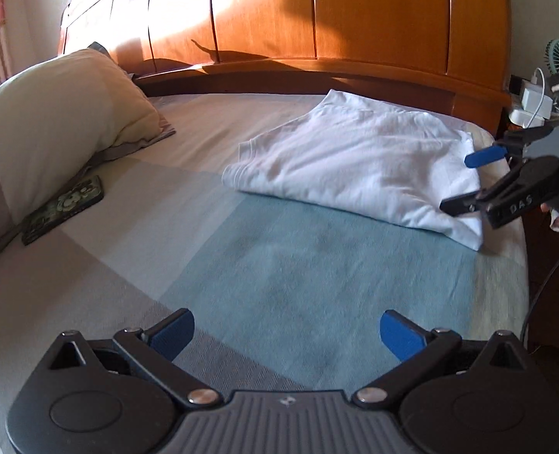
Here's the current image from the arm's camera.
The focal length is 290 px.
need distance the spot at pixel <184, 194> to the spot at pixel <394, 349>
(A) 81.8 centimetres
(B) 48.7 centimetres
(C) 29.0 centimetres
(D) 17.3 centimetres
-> (C) 29.0 centimetres
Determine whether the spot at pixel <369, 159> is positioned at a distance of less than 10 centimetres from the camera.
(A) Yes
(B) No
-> (B) No
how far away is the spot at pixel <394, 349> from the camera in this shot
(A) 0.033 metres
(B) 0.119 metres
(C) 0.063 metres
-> (B) 0.119 metres
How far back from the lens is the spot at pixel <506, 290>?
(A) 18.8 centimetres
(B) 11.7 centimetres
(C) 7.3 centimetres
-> (A) 18.8 centimetres
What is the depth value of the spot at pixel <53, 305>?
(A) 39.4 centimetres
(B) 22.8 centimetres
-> (B) 22.8 centimetres
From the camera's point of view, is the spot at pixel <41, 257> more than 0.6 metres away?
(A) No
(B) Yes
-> (A) No
